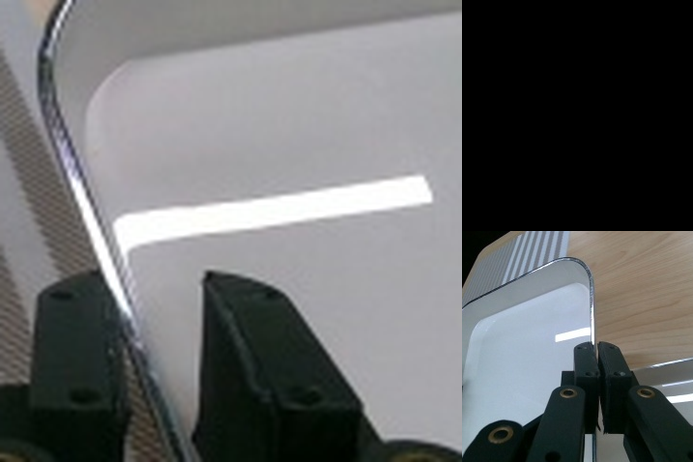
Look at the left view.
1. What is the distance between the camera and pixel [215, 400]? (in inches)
3.9 inches
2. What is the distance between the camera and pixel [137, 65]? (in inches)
9.1 inches
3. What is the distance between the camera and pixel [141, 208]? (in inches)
8.2 inches
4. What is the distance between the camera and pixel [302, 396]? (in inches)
3.2 inches
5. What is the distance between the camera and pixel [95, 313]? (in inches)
3.9 inches
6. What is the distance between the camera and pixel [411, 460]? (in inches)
3.0 inches
